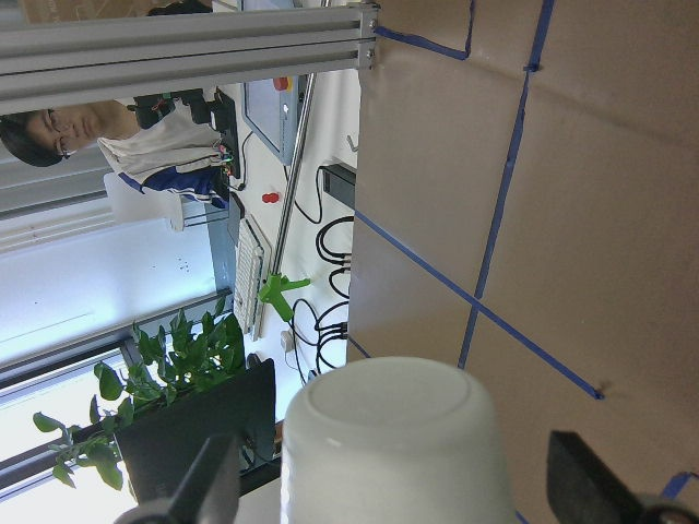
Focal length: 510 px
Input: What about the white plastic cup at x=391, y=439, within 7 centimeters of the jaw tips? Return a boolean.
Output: True
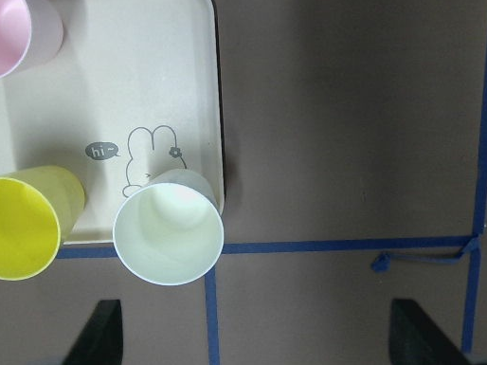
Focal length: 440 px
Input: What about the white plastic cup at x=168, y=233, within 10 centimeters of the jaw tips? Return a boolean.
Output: False
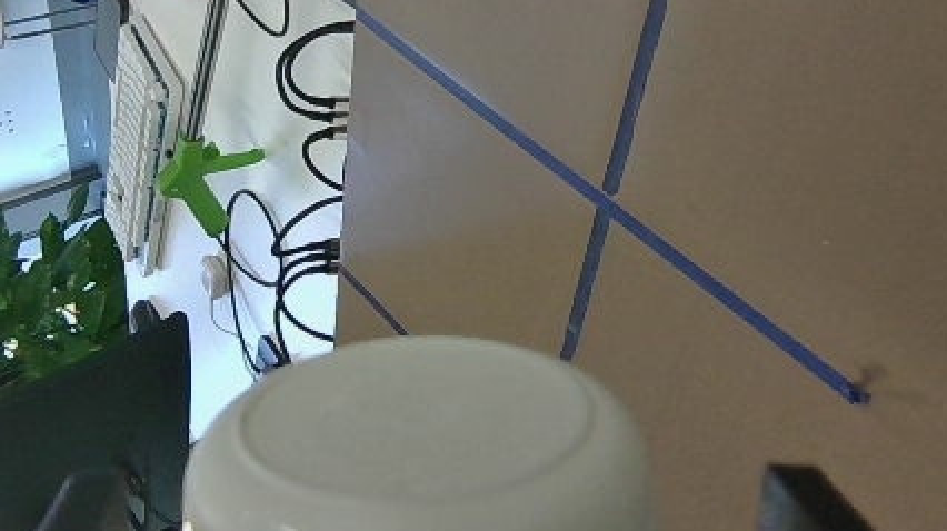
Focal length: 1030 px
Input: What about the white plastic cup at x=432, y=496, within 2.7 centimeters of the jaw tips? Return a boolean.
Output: False
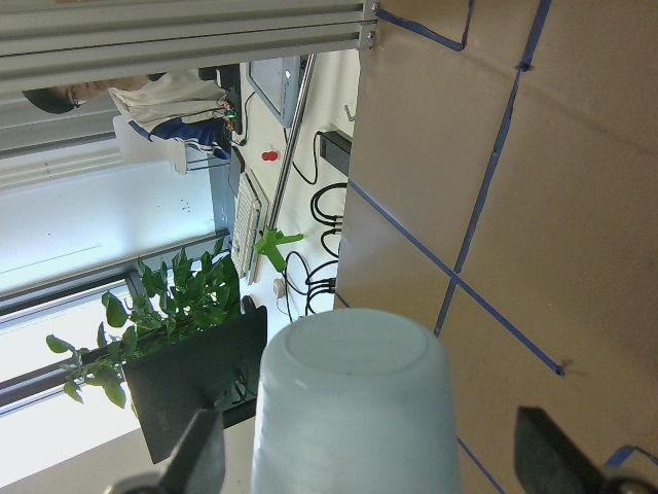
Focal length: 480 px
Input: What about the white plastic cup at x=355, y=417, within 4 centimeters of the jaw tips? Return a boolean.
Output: True
